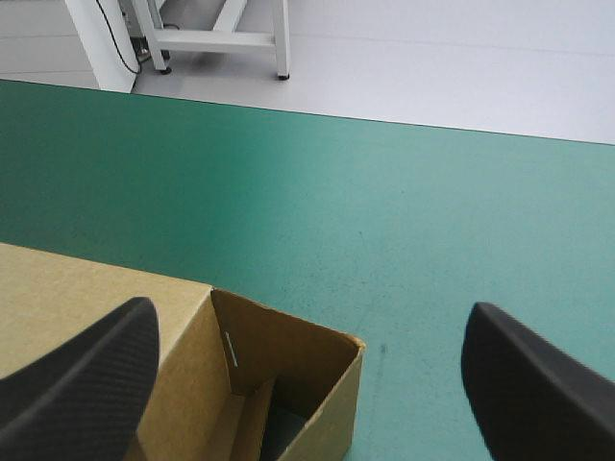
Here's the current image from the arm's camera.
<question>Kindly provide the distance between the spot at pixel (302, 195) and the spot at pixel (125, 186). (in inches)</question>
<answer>roughly 9.1 inches</answer>
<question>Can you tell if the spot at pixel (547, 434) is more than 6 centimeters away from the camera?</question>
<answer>yep</answer>
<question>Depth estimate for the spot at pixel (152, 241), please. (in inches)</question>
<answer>It's 22.1 inches away.</answer>
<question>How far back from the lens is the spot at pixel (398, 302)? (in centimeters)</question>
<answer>That's 50.5 centimeters.</answer>
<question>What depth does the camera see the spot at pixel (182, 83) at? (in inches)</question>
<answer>About 78.4 inches.</answer>
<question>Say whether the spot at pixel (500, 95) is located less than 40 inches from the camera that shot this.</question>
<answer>nope</answer>
